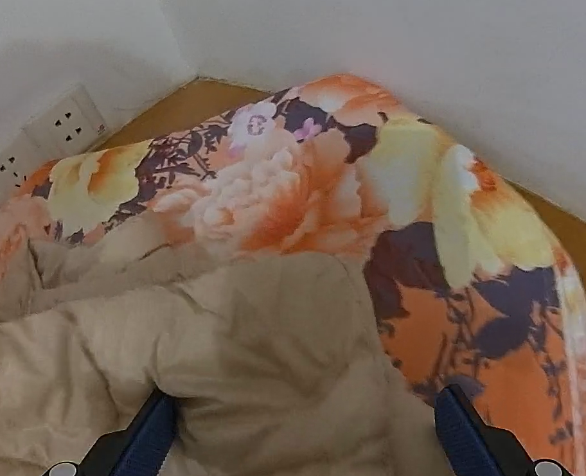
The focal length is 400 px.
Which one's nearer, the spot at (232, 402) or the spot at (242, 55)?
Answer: spot at (232, 402)
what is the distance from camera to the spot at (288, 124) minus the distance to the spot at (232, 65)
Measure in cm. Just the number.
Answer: -10.7
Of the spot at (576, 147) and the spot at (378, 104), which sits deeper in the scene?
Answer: spot at (378, 104)
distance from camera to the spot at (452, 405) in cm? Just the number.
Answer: 9.6
